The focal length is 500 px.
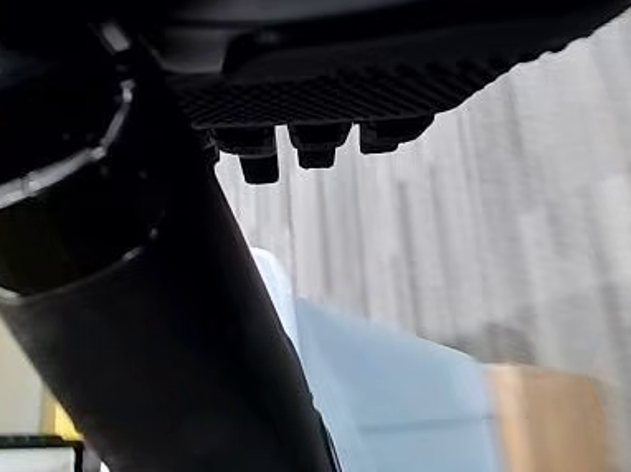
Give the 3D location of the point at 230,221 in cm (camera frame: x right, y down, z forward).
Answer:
(-1.2, -0.2, 6.9)

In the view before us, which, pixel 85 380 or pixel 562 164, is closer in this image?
pixel 85 380

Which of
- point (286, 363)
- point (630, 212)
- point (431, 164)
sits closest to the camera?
point (286, 363)

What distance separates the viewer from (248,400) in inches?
2.76

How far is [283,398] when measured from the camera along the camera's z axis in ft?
0.248

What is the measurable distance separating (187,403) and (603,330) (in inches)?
28.29

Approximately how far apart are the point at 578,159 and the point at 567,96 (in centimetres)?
10.1

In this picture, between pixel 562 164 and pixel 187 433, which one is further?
pixel 562 164

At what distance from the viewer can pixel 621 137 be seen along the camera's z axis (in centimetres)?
71.6

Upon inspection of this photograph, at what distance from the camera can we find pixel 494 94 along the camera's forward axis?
2.949 feet

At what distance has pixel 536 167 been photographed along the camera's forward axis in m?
0.806

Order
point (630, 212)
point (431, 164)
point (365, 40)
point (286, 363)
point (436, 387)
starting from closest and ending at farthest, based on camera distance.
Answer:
point (365, 40) < point (286, 363) < point (436, 387) < point (630, 212) < point (431, 164)

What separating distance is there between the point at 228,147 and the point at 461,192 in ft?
2.787

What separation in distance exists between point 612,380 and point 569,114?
1.239 feet

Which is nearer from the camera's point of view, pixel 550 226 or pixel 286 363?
pixel 286 363

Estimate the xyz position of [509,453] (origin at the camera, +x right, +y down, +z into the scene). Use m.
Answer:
(0.206, 0.232, 0.528)

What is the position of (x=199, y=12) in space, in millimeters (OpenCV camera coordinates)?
(-12, -22, 53)

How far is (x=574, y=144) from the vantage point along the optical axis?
767 mm

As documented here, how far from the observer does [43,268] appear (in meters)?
0.053

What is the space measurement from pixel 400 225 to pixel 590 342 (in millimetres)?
416

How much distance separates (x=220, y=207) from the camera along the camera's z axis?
67mm

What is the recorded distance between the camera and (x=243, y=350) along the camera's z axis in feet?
0.224
